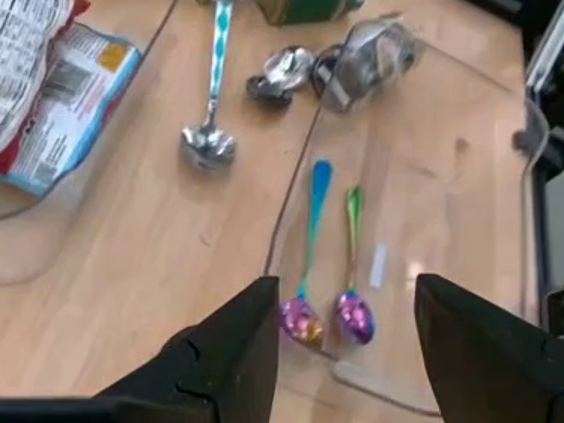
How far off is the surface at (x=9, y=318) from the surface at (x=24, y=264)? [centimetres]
Somewhere around 3.3 centimetres.
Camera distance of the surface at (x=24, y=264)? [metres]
It's roughly 0.293 metres from the lens.
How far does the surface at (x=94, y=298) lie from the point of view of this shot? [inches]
Its depth is about 11.7 inches.
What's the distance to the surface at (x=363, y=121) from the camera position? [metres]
Estimated at 0.447 metres.
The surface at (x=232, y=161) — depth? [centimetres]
The depth is 36.4 centimetres.
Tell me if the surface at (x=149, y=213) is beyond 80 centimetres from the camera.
No.
